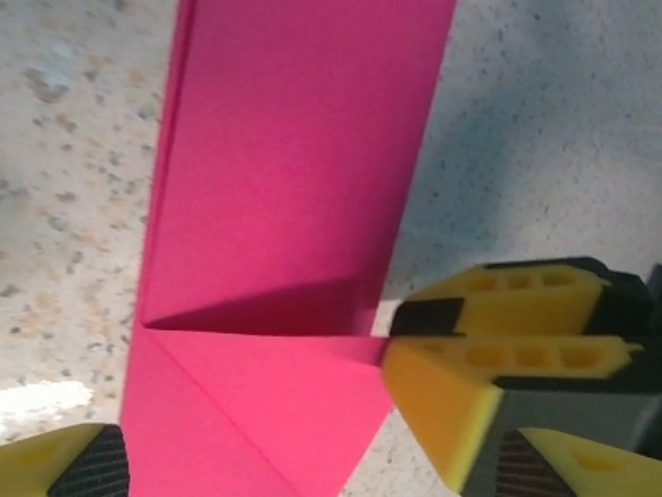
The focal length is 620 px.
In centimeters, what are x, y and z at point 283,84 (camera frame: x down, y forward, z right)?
(-4.0, 15.1, -1.2)

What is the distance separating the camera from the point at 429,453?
6.74 inches

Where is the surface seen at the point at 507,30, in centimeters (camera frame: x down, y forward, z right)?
(-8.0, 22.6, 6.4)

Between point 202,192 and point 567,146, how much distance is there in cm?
22.0

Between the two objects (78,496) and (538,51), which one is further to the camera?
(538,51)

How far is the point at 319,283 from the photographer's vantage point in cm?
18.8

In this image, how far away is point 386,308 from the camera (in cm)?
22.3

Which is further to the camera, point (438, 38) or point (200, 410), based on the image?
point (438, 38)

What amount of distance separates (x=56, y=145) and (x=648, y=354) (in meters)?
0.145

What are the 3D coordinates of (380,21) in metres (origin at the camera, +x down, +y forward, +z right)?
(-0.063, 0.171, 0.014)

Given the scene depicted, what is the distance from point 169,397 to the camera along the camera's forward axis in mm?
155

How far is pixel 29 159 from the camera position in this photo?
0.360 ft

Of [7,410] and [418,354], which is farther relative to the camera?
[418,354]

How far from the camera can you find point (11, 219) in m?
0.111

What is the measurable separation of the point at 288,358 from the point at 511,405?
6.4 centimetres

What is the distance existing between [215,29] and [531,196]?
198mm

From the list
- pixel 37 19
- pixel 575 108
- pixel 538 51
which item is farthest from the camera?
pixel 575 108

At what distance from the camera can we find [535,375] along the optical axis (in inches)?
6.14

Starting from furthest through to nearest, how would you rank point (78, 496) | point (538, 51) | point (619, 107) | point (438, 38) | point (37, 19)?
point (619, 107)
point (538, 51)
point (438, 38)
point (37, 19)
point (78, 496)

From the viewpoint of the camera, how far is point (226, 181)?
0.147m

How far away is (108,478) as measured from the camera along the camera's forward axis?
0.285 feet

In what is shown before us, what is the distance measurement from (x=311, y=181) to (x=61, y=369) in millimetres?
79
